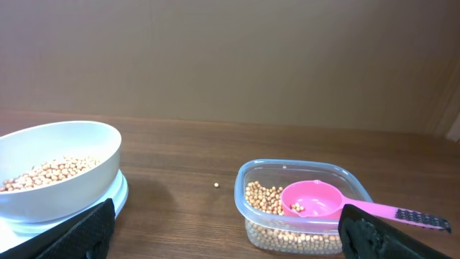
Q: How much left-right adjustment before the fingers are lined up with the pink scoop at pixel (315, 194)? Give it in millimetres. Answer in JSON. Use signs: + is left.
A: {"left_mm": -116}
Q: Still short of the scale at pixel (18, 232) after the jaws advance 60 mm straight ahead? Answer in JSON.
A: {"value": true}
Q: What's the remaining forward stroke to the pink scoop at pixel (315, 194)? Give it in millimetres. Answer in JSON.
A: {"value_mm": 176}
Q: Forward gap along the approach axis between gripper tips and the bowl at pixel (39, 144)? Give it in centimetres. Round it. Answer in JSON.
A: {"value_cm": 23}
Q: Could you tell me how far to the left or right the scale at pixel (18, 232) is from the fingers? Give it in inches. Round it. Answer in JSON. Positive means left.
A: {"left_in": 9}
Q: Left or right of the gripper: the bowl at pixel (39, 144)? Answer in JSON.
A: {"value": "left"}
